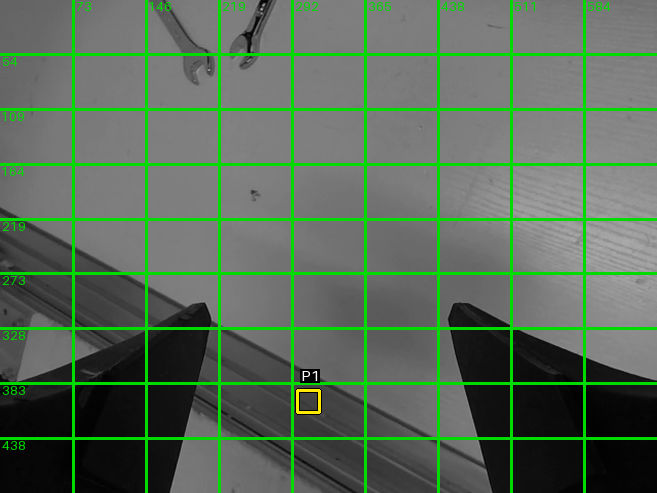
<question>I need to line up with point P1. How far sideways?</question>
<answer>0.017 meters left</answer>
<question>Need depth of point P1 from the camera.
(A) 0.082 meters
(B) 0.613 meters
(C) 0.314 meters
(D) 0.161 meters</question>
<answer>C</answer>
